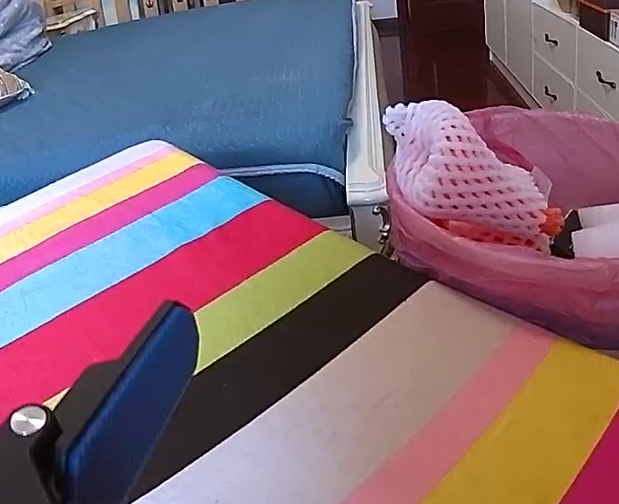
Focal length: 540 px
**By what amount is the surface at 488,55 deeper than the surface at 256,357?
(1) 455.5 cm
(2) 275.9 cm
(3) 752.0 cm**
(2)

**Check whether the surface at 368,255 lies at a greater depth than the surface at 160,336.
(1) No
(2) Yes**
(2)

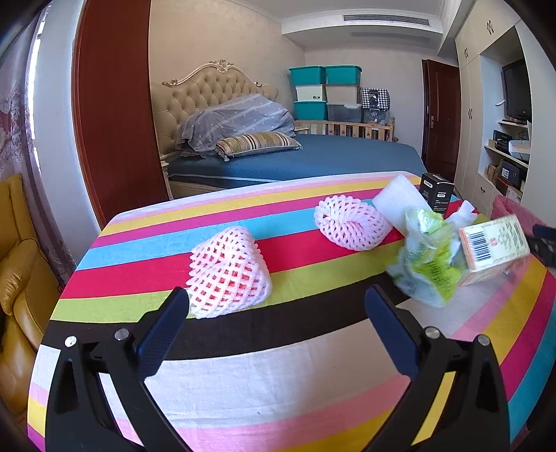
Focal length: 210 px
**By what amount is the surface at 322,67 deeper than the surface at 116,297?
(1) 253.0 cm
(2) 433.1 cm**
(1)

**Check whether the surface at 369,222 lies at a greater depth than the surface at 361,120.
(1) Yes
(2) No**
(2)

